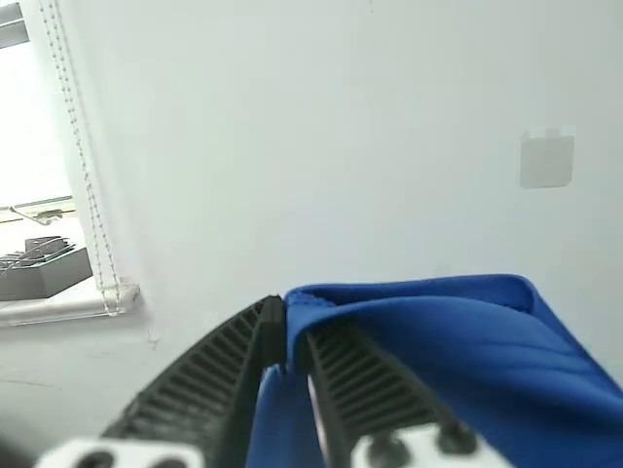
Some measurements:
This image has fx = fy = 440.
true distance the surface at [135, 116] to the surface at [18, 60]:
29.2 cm
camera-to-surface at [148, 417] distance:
8.5 cm
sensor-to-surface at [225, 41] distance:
52.8 cm
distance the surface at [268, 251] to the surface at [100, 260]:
23.3 cm
